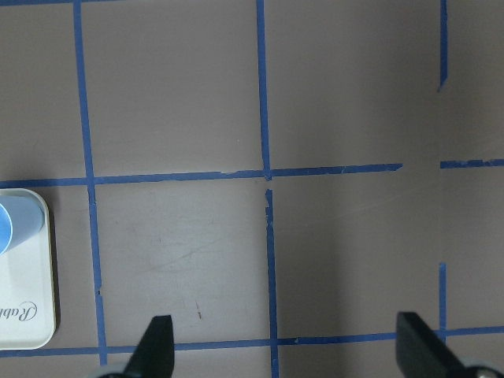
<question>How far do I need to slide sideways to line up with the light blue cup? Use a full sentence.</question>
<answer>The side-to-side move that centers the gripper on the light blue cup is 29.3 centimetres to the left.</answer>
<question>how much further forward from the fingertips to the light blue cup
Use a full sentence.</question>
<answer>The along-axis distance from the fingertips to the light blue cup works out to 27.5 centimetres.</answer>
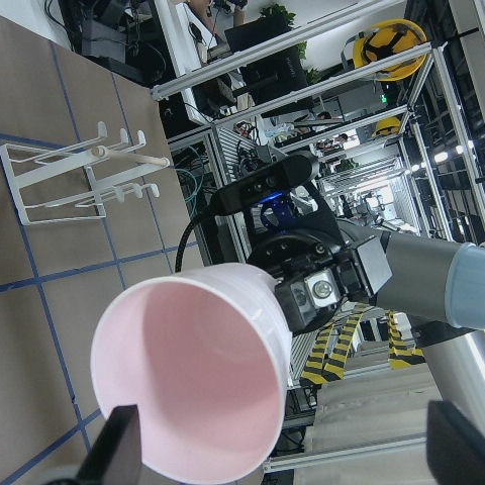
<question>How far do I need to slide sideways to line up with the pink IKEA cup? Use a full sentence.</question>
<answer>The side-to-side move that centers the gripper on the pink IKEA cup is 4.1 centimetres to the left.</answer>
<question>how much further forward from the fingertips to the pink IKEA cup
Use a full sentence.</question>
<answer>The along-axis distance from the fingertips to the pink IKEA cup works out to 8.4 centimetres.</answer>
